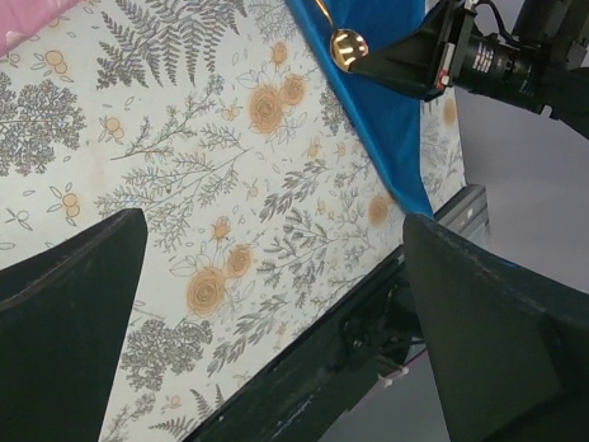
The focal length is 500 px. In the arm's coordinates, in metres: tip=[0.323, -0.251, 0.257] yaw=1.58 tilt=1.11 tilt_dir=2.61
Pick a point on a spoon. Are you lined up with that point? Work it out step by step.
Spoon: at (347, 45)
Spot straight below the gripper: (6, 188)
Gap right in the image ≈ 0.314 m
Gap up in the image ≈ 0.138 m
Image right, in the arm's axes = (cos(yaw), sin(yaw)) = (cos(1.58), sin(1.58)) = (-0.009, 1.000)
Image up, in the arm's axes = (-sin(yaw), cos(yaw)) = (-1.000, -0.009)
Move = gap right × image right + gap up × image up = 0.314 × (-0.009, 1.000) + 0.138 × (-1.000, -0.009) = (-0.141, 0.313) m
New position = tip + move = (0.323, -0.251) + (-0.141, 0.313) = (0.182, 0.062) m
Distance to move = √((-0.141)² + 0.313²) = 0.343 m
Lined up (within 0.02 m)? 0.343 ≥ 0.02, so no
